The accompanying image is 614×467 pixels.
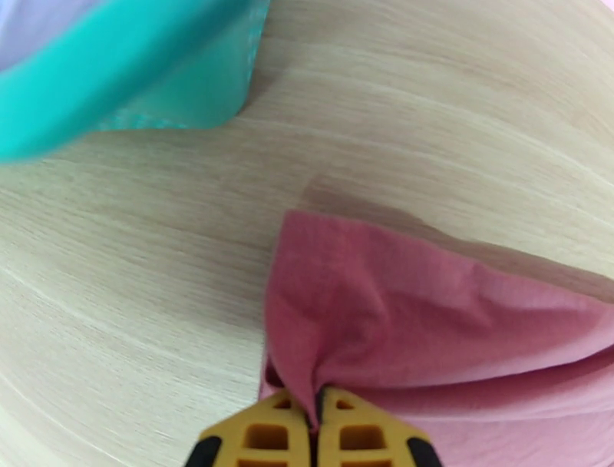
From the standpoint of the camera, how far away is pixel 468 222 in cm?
12.1

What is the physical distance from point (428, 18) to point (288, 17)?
0.07 metres

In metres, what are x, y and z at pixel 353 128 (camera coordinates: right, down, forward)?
(0.017, -0.045, 0.123)

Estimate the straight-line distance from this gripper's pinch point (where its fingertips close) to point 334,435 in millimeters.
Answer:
27

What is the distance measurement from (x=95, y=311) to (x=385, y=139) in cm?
15.5

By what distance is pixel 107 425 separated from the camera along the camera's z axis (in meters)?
0.13

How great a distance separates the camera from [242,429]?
64 mm

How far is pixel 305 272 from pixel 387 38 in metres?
0.11

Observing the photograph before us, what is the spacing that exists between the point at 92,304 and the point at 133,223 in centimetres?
4.9

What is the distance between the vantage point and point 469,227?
0.12 meters

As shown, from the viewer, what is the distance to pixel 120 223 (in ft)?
0.42

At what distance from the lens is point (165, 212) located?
126mm

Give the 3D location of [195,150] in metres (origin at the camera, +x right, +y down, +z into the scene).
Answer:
(-0.048, -0.038, 0.126)

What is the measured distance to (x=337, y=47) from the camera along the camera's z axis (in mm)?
123

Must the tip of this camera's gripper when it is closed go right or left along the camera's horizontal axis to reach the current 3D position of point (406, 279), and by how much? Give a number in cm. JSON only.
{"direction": "right", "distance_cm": 3.4}

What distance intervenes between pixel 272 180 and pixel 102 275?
0.09 metres

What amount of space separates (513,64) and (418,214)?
0.10 metres

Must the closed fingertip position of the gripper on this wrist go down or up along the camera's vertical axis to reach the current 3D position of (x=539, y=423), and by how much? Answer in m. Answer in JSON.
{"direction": "down", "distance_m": 0.053}

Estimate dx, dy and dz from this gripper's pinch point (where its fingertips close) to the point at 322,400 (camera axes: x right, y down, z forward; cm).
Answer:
(0.1, -0.6, -1.2)

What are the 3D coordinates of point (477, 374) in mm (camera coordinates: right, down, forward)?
(72, 57, 115)

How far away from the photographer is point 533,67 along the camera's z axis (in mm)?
119

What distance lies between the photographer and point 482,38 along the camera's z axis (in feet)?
0.39
